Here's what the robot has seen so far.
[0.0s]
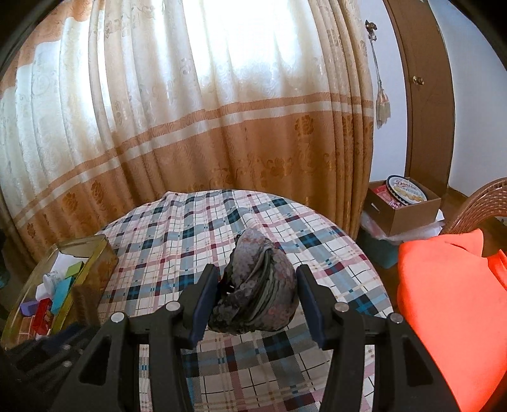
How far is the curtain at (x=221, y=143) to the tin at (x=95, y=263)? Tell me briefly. About 47.2 cm.
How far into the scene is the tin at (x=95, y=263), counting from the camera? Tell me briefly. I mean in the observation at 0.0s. Depth: 20.7 cm.
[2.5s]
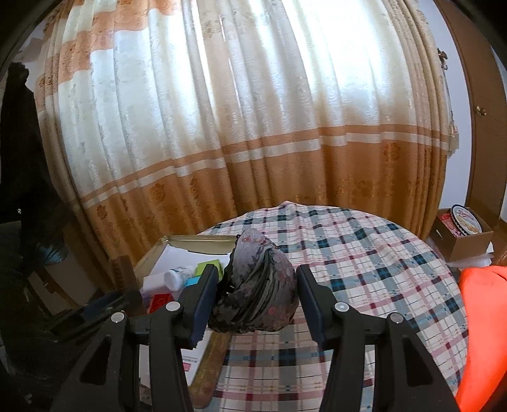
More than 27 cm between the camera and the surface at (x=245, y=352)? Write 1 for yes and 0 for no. 0
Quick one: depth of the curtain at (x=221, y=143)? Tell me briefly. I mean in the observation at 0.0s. Approximately 55.2 cm.
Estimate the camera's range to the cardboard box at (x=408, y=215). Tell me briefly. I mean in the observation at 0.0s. 64.4 cm.
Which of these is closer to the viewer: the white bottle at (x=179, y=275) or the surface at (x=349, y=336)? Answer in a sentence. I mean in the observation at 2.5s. That's the surface at (x=349, y=336).
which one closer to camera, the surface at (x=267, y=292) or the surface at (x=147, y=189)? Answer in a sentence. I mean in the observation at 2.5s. The surface at (x=267, y=292) is closest.
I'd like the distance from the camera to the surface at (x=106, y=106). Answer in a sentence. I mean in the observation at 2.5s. The surface at (x=106, y=106) sits about 52.7 cm away.
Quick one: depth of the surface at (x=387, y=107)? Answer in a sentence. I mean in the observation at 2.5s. It's about 52.2 cm away.
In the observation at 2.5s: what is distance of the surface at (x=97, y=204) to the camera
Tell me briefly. Estimated at 74.2 cm.
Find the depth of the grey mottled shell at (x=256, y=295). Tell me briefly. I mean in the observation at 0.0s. 9.7 cm or so.
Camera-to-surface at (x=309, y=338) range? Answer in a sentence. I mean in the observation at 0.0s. It's about 13.2 cm away.
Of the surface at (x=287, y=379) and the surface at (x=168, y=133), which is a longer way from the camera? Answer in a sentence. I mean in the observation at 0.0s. The surface at (x=168, y=133) is farther.
